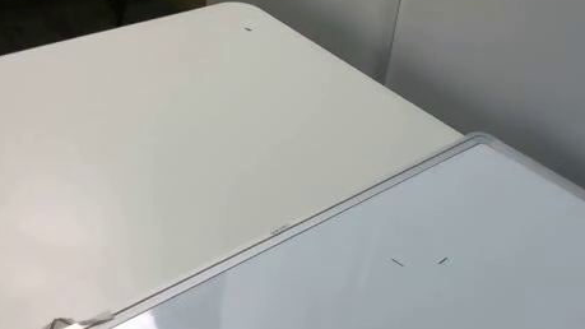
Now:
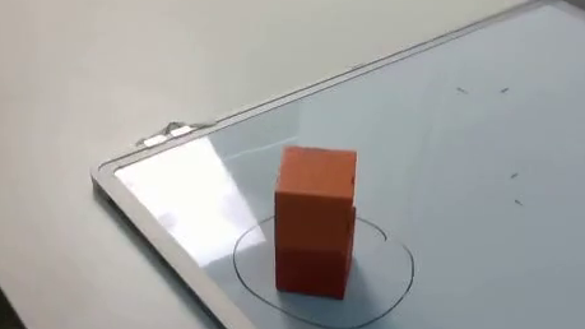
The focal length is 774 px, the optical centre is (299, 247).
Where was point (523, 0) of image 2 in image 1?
[456, 138]
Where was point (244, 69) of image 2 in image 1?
[148, 235]
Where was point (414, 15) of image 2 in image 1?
[340, 158]
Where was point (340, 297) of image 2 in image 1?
out of view
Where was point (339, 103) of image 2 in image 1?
[258, 283]
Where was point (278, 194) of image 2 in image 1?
out of view
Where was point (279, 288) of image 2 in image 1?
out of view
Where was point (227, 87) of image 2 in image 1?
[127, 261]
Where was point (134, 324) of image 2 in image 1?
out of view
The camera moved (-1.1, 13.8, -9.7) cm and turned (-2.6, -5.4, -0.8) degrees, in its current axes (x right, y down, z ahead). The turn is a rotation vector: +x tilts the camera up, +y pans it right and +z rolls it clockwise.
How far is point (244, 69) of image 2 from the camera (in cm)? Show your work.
Match in image 1: (148, 235)
Lens distortion: small
Corrected for the turn = (148, 235) rotated by (2.6, 5.4, 0.8) degrees = (223, 199)
Shift in y = 199 - 69 = 130 px
Pixels from centre = 199 - 247 = -48 px
Depth = (focal length * move down - pixels from centre * move ahead) / shift = (774 * 13.8 - (-48) * (-9.7)) / 130 = (10681.2 - 465.6) / 130 = 10215.6 / 130 = 78.6 cm
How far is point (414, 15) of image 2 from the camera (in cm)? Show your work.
Match in image 1: (340, 158)
Lens distortion: small
Corrected for the turn = (340, 158) rotated by (2.6, 5.4, 0.8) degrees = (416, 122)
Shift in y = 122 - 15 = 107 px
Pixels from centre = 122 - 247 = -125 px
Depth = (focal length * move down - pixels from centre * move ahead) / shift = (774 * 13.8 - (-125) * (-9.7)) / 107 = (10681.2 - 1212.5) / 107 = 9468.7 / 107 = 88.5 cm
